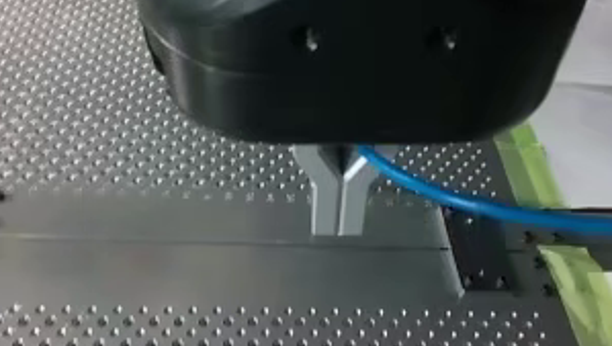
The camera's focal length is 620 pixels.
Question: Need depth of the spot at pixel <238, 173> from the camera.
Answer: 0.619 m or so.

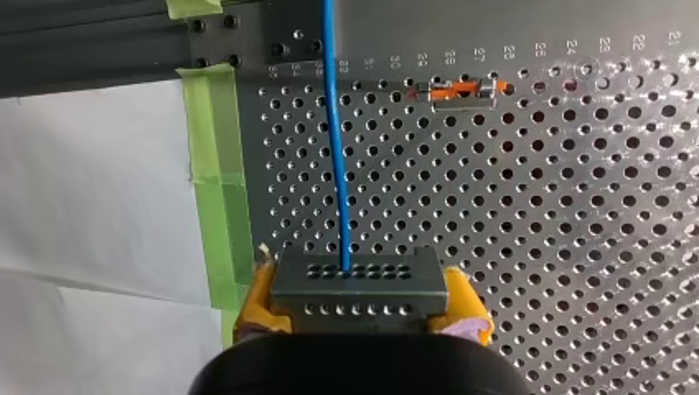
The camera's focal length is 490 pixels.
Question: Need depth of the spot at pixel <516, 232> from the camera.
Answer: 0.371 m or so.

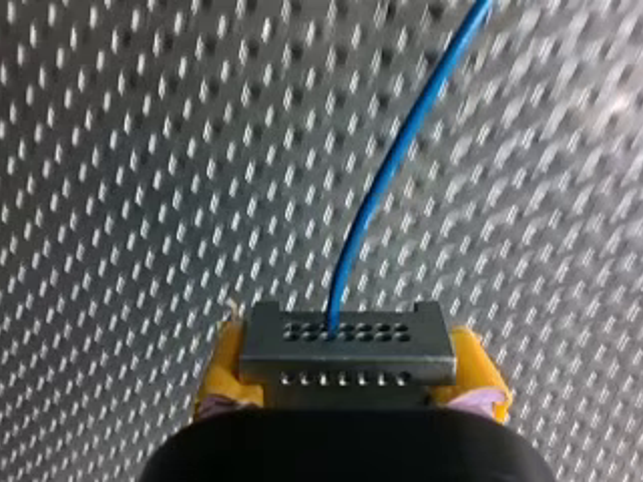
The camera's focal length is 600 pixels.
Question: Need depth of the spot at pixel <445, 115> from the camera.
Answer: 0.276 m or so.

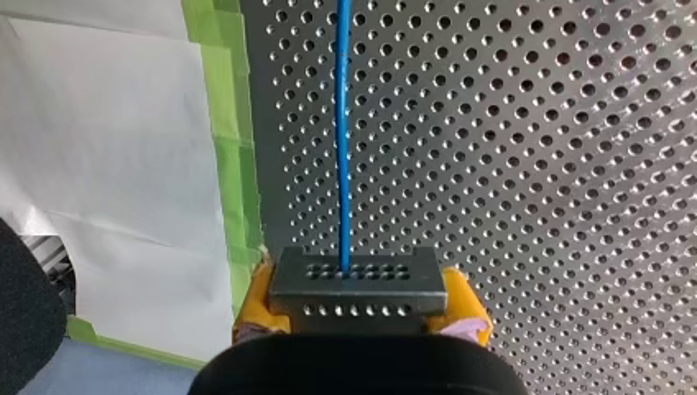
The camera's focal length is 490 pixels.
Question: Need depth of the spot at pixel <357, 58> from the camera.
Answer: 0.371 m or so.

